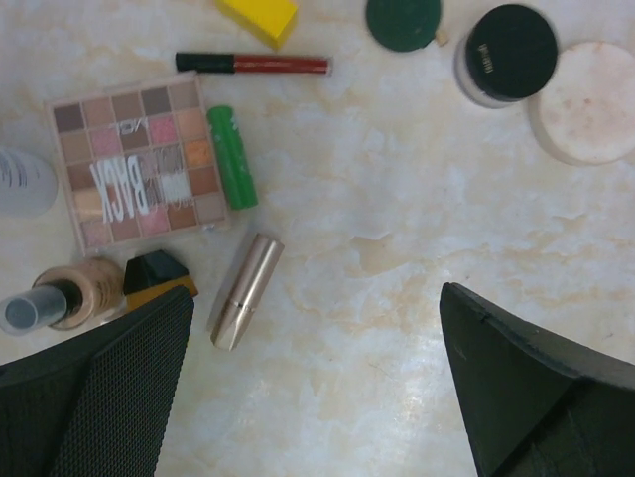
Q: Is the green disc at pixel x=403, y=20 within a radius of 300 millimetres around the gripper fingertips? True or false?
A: true
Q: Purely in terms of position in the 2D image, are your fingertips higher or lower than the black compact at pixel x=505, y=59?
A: lower
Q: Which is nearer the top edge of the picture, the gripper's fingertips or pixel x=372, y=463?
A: the gripper's fingertips
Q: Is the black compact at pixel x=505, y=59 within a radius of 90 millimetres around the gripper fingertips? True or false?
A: false
